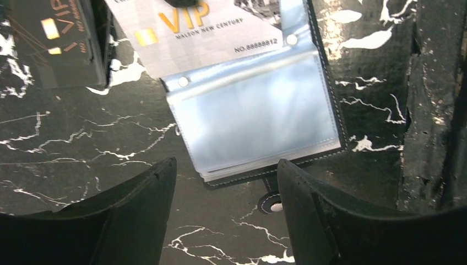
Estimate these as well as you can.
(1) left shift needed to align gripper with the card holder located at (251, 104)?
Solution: no
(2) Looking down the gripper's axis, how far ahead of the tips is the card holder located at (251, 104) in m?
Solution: 0.028 metres along the approach axis.
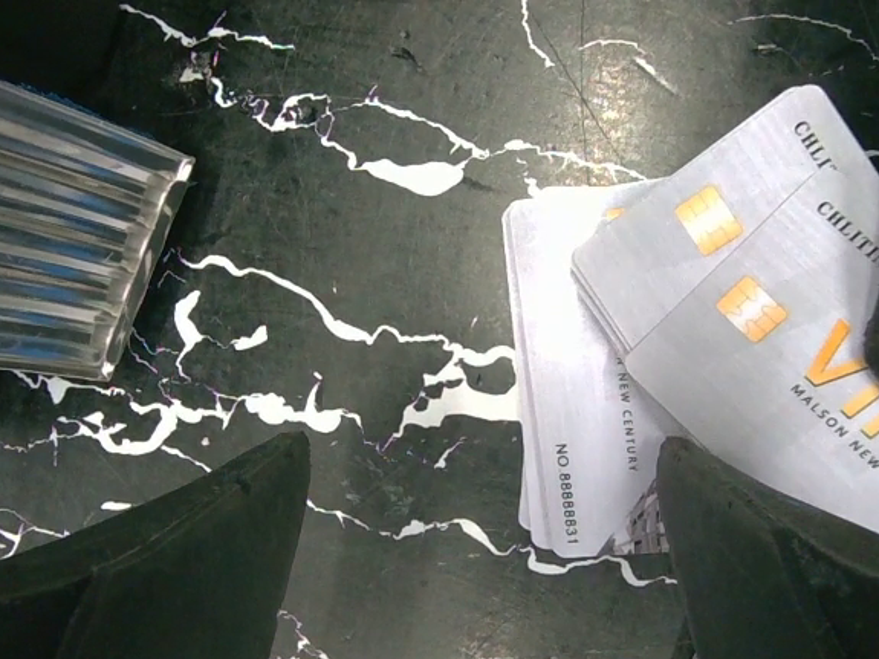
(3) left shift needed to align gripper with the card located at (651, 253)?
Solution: no
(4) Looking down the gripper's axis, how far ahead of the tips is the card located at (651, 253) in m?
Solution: 0.027 metres along the approach axis.
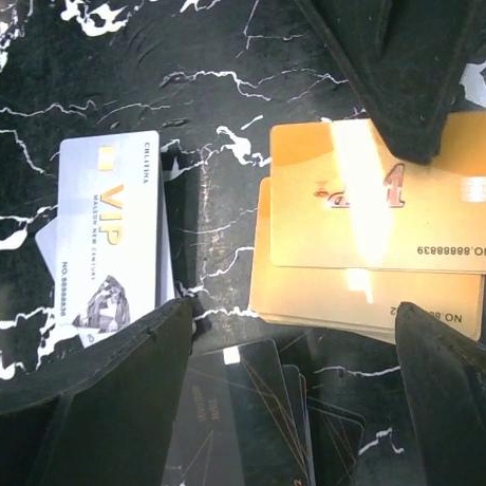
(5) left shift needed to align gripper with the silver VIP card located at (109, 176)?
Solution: yes
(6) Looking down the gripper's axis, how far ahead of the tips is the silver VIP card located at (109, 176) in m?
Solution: 0.076 metres along the approach axis.
